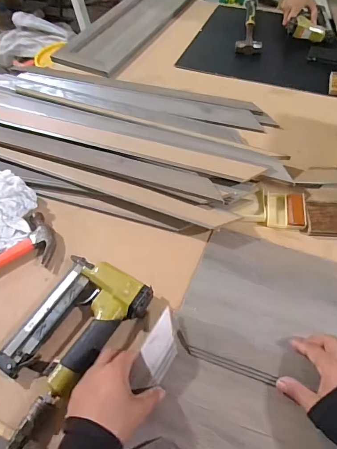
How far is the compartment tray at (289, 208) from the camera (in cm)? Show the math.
Endpoints: (265, 211), (306, 211)
Real size ~ 7.5 cm
Apparent size = 306 - 265 = 41 px
Focal length ~ 340 px
Depth = focal length * real size / apparent size = 340 * 7.5 / 41 = 62.2 cm
